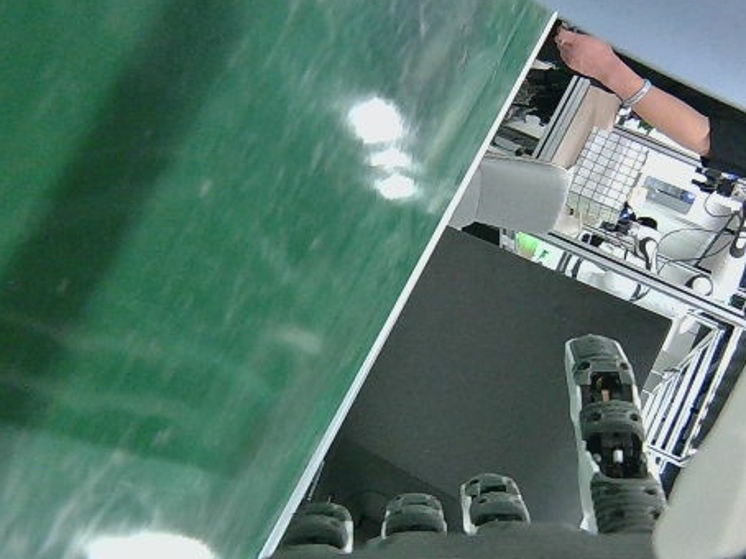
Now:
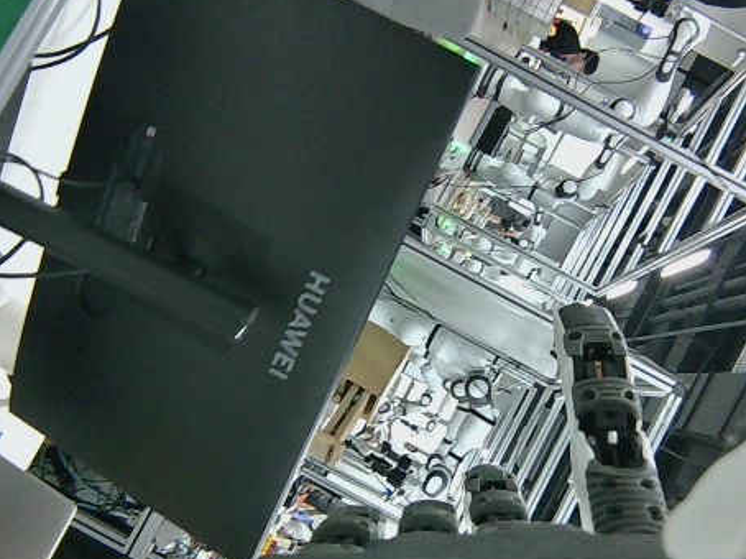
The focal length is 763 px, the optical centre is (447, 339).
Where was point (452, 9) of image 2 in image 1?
[536, 209]
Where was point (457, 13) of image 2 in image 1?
[540, 213]
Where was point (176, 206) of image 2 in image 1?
[353, 463]
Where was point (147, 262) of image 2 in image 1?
hidden
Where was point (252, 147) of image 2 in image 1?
[432, 404]
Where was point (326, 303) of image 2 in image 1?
out of view
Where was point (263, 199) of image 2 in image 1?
[444, 456]
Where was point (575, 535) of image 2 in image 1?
on the gripper
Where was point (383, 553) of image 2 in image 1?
on the gripper
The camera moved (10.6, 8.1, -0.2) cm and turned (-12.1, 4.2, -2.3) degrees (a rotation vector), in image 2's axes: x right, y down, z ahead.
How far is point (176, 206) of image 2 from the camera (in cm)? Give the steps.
In image 1: (353, 463)
Lens distortion: small
Without the rotation = (353, 463) rotated by (12.1, -4.2, 2.3) degrees = (295, 296)
Parallax in x = 295 − 176 = 119 px
Pixels from centre = 295 − 447 = -152 px
Depth = (focal length × move right − pixels from centre × move ahead) / parallax = (763 × 10.6 − (-152) × (-0.2)) / 119 = (8087.8 − 30.4) / 119 = 8057.4 / 119 = 67.7 cm
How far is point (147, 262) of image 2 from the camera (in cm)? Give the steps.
In image 1: hidden, so can't triangulate
Depth by eye ≈ 61.7 cm
